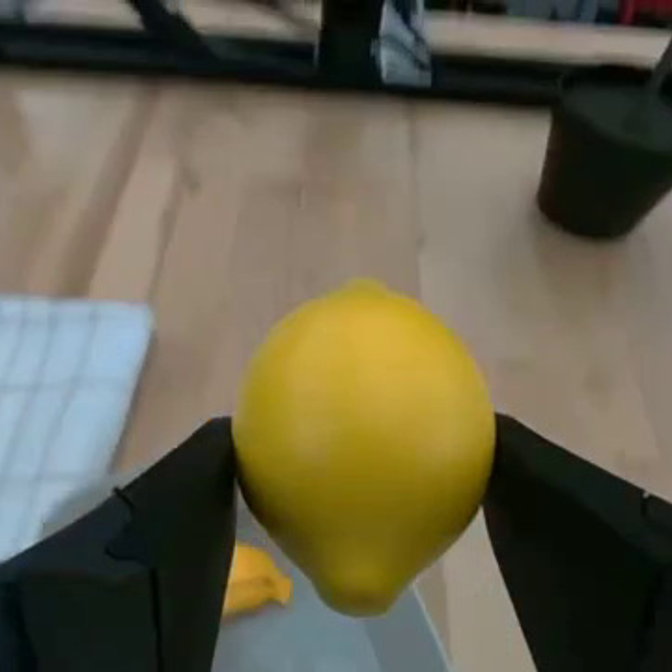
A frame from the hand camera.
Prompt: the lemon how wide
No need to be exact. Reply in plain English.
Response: The span of the lemon from edge to edge is 4 cm.

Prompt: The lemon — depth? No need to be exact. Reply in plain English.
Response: The lemon lies at roughly 8 cm from the camera.

